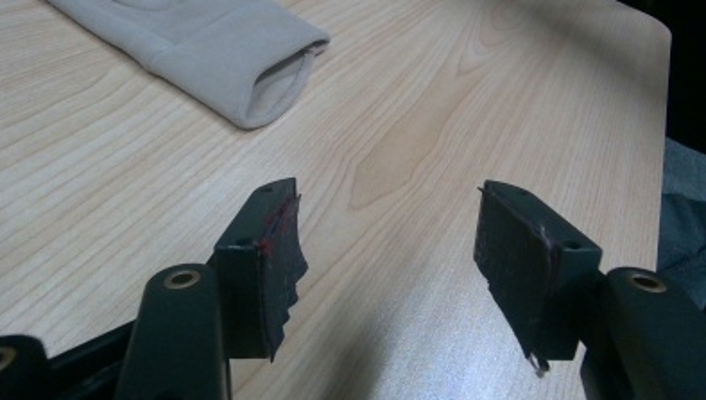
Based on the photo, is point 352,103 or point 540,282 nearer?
point 540,282

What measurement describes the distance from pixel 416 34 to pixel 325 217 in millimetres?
160

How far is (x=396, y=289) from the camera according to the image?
0.143 meters

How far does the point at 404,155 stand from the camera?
185 millimetres

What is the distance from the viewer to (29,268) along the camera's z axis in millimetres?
122

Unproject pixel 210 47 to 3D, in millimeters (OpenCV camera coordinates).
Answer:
(-74, -79, 201)

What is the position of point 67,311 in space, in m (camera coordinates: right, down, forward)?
(-0.087, 0.034, 0.117)

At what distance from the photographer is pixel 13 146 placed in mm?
147

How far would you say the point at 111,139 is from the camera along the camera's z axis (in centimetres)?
15.8

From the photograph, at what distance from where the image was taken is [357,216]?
0.159 metres

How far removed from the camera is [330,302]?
0.135 m

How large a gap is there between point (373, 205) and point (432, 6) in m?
0.192

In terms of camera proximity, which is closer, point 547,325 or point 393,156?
point 547,325

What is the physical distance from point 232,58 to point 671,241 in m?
0.276

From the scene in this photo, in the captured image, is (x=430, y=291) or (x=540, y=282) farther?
(x=430, y=291)

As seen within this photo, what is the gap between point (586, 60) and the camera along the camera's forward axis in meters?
0.280

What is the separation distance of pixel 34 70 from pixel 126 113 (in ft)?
0.157

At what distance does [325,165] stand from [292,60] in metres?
0.076

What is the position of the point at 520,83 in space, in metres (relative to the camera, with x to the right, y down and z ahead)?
(0.106, -0.074, 0.244)

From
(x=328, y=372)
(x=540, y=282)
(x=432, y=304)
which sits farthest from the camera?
(x=432, y=304)

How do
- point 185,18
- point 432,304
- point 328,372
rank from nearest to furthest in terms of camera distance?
point 328,372 < point 432,304 < point 185,18

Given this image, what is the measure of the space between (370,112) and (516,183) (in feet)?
0.265

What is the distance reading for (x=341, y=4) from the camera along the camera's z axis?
10.15 inches
